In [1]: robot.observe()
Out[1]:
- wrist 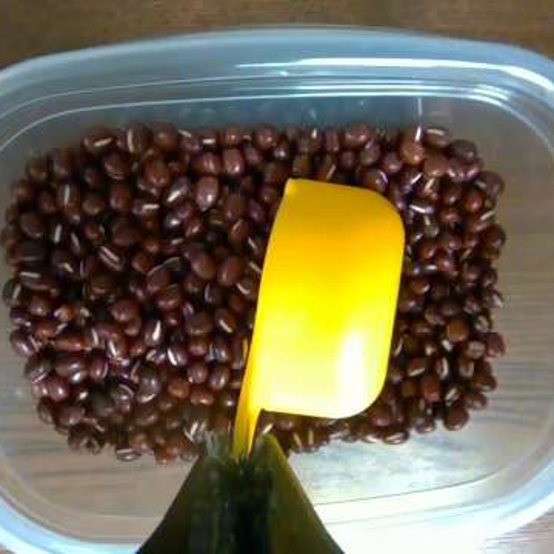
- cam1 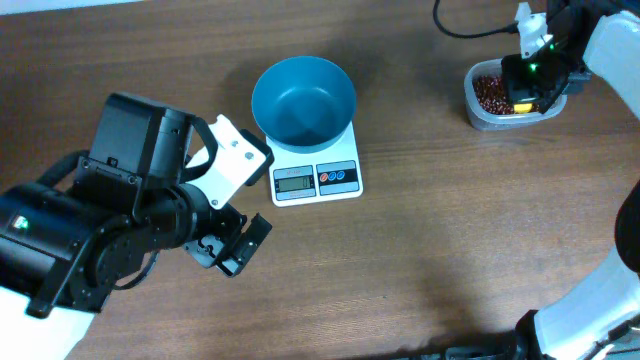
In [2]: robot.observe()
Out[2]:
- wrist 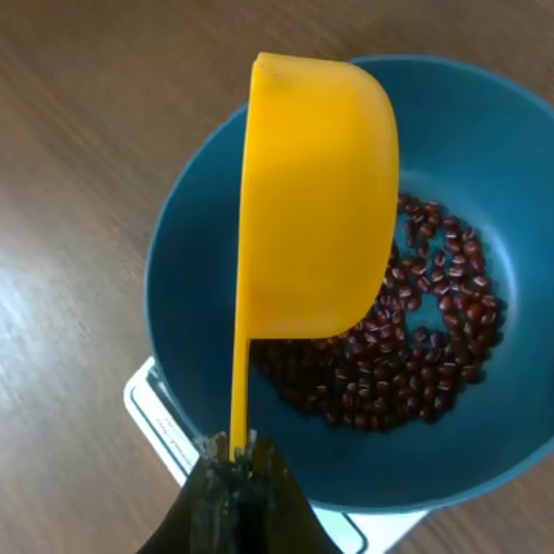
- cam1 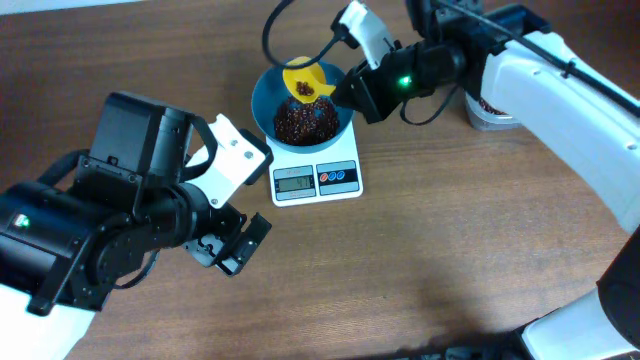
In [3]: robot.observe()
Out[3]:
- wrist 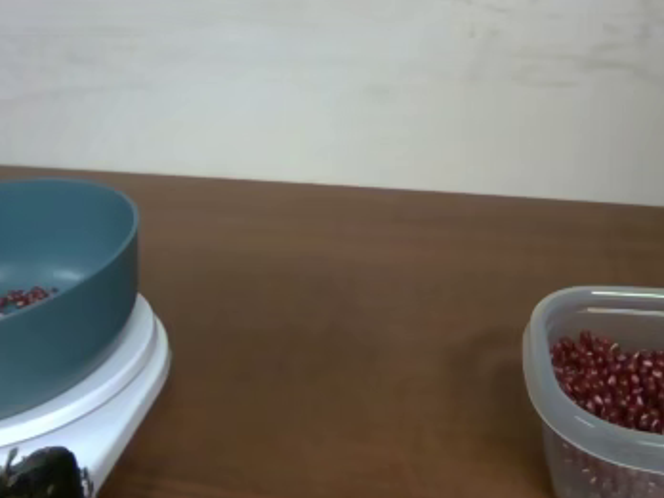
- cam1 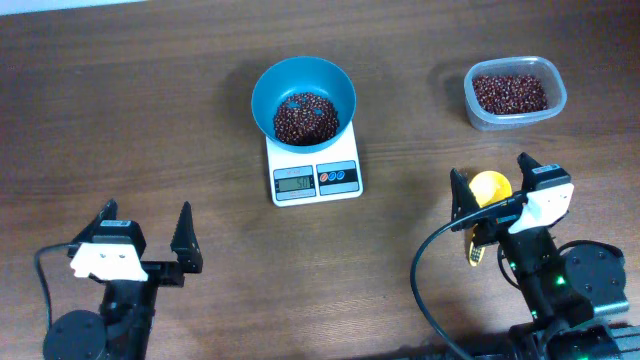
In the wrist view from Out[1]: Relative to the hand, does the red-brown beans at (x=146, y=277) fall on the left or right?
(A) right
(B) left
B
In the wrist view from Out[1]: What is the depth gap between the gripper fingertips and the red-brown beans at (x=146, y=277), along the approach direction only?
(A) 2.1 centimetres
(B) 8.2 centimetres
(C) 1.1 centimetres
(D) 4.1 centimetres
D
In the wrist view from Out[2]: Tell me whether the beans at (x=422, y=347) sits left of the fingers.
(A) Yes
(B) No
B
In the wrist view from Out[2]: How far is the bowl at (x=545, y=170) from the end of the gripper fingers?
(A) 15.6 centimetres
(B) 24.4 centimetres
A
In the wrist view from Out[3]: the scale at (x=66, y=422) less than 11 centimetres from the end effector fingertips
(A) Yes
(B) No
B
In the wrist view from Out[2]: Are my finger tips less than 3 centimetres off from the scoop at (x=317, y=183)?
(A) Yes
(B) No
B
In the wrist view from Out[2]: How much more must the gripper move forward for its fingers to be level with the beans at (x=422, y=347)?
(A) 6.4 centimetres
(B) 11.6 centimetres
B
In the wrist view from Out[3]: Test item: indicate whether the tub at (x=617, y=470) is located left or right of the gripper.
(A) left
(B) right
B
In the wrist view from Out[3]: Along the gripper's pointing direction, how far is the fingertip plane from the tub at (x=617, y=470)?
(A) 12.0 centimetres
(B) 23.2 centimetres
A
